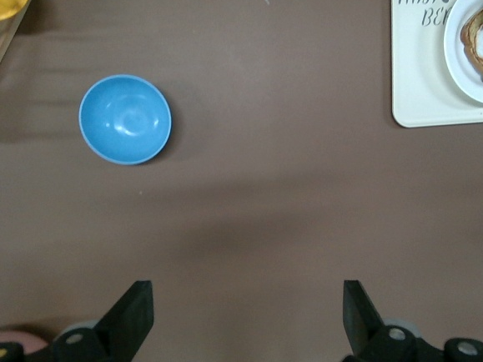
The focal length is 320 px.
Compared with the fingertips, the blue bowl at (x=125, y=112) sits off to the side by 22 centimetres left.
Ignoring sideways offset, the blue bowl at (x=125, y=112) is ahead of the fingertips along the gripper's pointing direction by 37 centimetres.
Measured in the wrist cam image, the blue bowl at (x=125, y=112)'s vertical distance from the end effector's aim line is 12 centimetres up.
